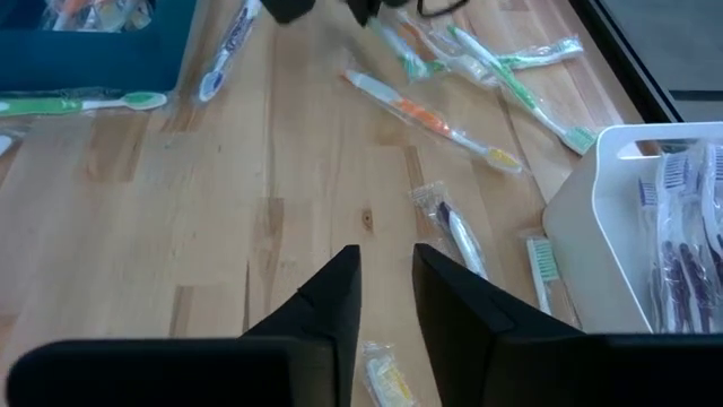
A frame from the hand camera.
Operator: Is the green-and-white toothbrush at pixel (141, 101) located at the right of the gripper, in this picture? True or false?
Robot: false
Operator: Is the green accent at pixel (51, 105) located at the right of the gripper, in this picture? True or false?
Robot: false
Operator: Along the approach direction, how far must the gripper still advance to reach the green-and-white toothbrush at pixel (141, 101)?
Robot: 0.211 m
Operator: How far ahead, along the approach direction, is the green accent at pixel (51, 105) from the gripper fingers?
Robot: 0.202 m
